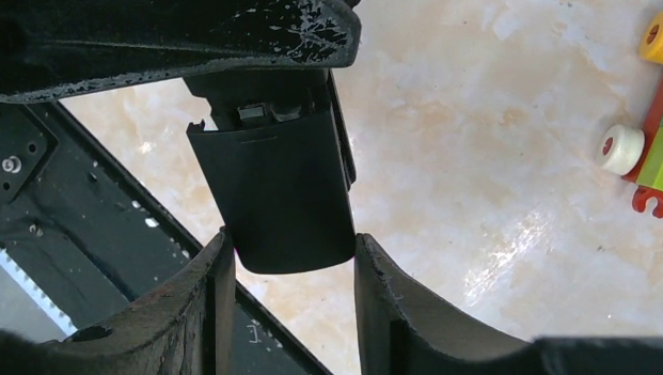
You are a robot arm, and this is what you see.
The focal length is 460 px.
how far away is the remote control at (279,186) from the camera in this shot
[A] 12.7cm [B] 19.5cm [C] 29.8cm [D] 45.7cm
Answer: [A] 12.7cm
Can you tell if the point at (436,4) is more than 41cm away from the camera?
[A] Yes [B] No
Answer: [B] No
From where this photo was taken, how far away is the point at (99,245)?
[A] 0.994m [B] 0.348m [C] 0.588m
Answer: [B] 0.348m
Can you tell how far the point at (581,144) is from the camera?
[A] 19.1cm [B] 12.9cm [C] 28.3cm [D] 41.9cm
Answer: [C] 28.3cm
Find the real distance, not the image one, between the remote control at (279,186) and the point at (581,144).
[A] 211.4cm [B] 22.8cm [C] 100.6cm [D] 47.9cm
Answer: [B] 22.8cm
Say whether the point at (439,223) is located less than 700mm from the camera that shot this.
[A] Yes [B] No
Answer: [A] Yes
